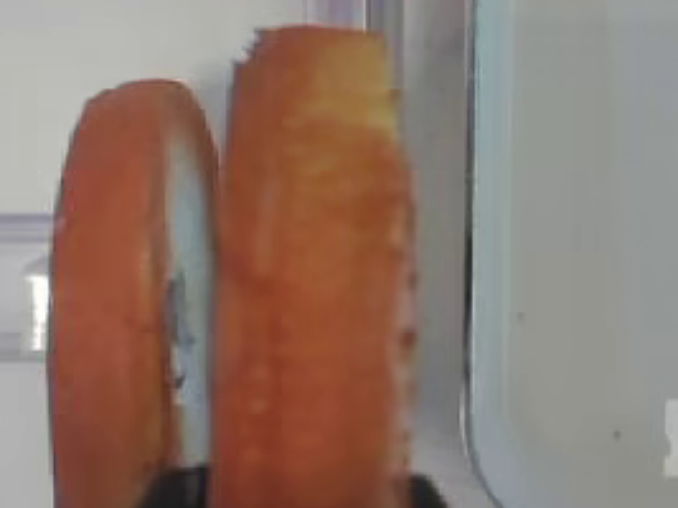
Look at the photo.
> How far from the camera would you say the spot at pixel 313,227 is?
10.0cm
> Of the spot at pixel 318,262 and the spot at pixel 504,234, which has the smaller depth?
The spot at pixel 318,262
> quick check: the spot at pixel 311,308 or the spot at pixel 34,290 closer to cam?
The spot at pixel 311,308
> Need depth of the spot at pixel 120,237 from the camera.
18.9cm
